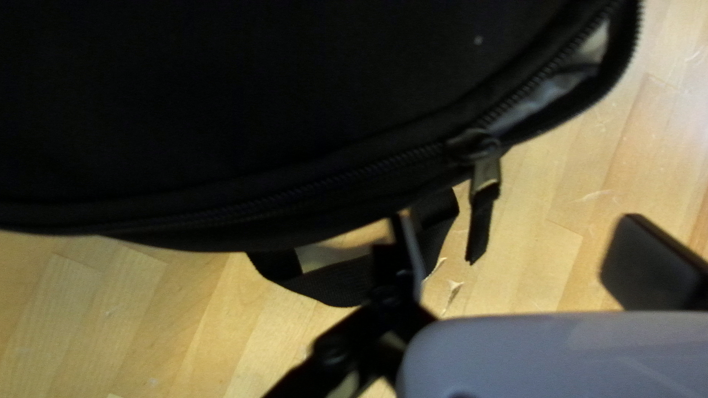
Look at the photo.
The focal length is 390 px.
Find the depth of the black zipper slider at [483, 147]. [centimeters] Format: JSON
=> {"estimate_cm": 10.9}
Is pixel [83, 135] nearer the camera than pixel [119, 300] is? Format: JSON
=> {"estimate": true}
What is the depth value of pixel [584, 163]? [centimeters] Format: JSON
=> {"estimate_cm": 24.8}
What's the 3D distance the black zipper slider at [483, 147] to pixel [83, 135]? [centimeters] Format: JSON
=> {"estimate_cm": 11.3}
